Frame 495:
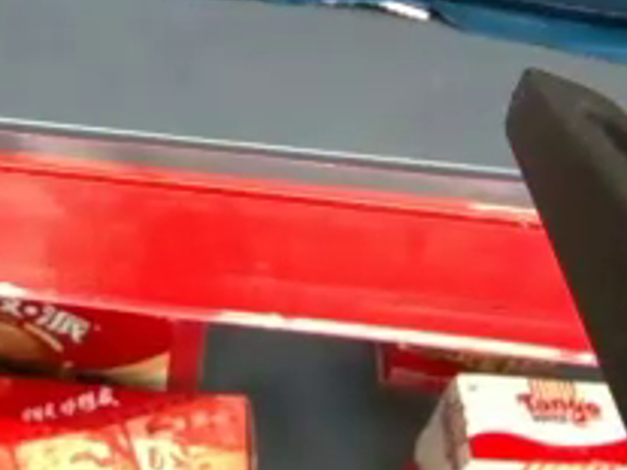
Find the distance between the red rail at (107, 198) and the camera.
It's 26.1 centimetres away.

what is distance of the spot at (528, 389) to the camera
The camera is 59.4 centimetres from the spot at (528, 389).

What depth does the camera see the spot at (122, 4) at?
The depth is 29.2 centimetres.

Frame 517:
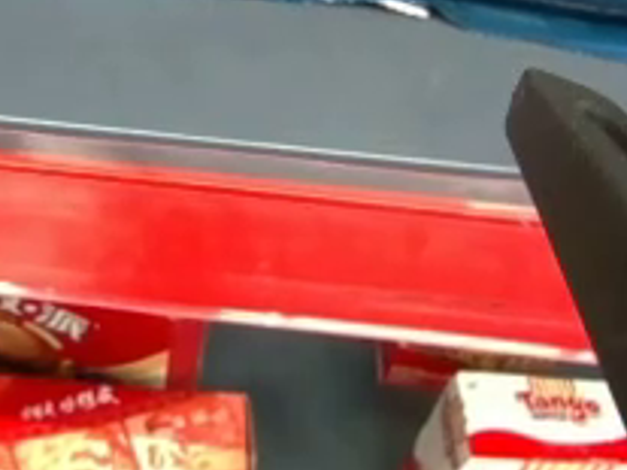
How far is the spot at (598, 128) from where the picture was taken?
About 11.8 centimetres from the camera.

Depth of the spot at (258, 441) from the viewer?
68.1 centimetres from the camera.

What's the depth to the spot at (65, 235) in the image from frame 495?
26.6 centimetres.

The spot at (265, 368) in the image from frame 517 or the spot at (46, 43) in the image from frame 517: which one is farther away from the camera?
The spot at (265, 368) in the image from frame 517 is the farther one.

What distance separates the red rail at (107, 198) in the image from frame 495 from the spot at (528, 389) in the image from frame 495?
38.3 centimetres

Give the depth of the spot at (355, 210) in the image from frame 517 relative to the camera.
It's roughly 27.2 centimetres from the lens.

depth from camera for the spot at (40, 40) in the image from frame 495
Depth: 27.7 centimetres.

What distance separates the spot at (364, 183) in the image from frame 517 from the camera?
27.1 centimetres from the camera.

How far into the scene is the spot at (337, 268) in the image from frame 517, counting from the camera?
About 28.1 centimetres.

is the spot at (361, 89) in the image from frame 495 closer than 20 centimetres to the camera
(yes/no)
no

